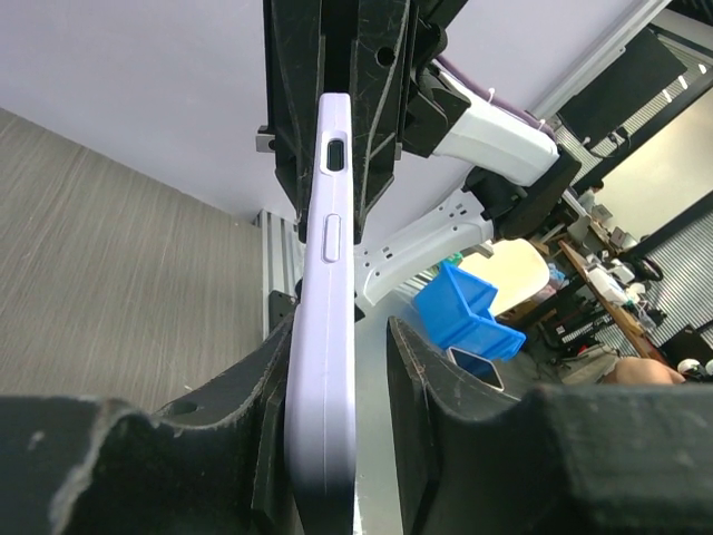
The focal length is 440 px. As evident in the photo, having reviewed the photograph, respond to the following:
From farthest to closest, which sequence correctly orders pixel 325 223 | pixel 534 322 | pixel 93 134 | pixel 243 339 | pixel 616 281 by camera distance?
pixel 534 322, pixel 616 281, pixel 93 134, pixel 243 339, pixel 325 223

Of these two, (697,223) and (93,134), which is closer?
(93,134)

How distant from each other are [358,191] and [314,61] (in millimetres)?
59

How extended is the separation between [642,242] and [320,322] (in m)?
4.717

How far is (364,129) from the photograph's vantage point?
7.01 inches

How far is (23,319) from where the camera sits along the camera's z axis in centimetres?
42.3

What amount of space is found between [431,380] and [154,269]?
1.829 feet

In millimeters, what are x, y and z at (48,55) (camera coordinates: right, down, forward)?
(-416, -289, 582)

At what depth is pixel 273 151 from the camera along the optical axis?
0.232 metres

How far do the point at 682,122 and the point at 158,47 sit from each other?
512.6cm

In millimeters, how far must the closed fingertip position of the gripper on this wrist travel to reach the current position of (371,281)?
388

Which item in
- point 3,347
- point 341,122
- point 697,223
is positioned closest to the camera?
point 341,122

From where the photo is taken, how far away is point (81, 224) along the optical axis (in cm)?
54.1

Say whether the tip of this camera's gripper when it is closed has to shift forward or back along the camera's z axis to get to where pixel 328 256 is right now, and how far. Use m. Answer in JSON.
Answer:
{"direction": "back", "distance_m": 0.049}

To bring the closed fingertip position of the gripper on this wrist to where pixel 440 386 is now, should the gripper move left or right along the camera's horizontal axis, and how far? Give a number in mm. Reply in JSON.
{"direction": "right", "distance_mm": 19}

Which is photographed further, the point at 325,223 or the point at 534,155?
the point at 534,155

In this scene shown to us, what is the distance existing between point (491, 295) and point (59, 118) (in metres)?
0.908

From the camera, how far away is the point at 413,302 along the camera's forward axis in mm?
977

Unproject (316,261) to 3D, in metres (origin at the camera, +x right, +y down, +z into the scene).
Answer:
(-0.009, -0.002, 0.100)

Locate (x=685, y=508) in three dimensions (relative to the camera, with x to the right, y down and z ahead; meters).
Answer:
(0.023, 0.017, 0.030)

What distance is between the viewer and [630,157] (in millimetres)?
4509

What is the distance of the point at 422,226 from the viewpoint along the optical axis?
546 millimetres

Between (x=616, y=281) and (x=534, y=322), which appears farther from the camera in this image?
(x=534, y=322)

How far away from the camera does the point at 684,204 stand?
4.002 m

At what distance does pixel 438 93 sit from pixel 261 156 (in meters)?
0.490

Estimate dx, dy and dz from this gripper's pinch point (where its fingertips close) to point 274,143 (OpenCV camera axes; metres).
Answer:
(-0.040, -0.084, 0.079)

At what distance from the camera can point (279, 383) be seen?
0.287 feet
